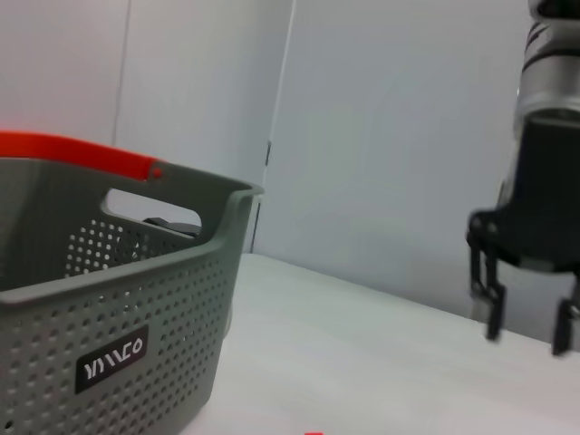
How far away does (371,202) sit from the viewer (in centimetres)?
94.7

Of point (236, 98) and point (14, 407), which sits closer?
point (14, 407)

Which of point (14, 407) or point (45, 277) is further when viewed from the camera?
point (45, 277)

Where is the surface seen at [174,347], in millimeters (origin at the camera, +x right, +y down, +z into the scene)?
(-75, 86, 378)

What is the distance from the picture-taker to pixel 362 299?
86.7 cm

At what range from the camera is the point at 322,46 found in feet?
3.110

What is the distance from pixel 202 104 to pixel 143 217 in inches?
7.19

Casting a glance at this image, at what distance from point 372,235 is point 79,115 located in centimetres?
53.3

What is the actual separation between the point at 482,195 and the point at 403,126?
169mm

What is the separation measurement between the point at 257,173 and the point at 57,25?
49.0cm

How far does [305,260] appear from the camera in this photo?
99.6 cm

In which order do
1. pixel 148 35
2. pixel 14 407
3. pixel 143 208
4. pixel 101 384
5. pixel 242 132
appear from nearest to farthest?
1. pixel 14 407
2. pixel 101 384
3. pixel 148 35
4. pixel 143 208
5. pixel 242 132

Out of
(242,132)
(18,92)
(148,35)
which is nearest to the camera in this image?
(18,92)

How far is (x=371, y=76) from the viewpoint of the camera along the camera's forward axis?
0.926 meters

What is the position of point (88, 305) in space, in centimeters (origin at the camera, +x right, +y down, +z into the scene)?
(-10.2, 4.4, 28.8)

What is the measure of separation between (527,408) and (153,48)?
59.3cm

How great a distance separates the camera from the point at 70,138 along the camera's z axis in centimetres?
54.6

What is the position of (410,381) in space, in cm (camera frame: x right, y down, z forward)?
(13.7, 17.5, 60.7)

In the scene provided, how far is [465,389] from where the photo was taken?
614mm

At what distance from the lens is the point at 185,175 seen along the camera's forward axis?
50.2cm

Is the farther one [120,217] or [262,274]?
[262,274]

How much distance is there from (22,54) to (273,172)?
53.5cm

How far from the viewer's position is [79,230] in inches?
21.60
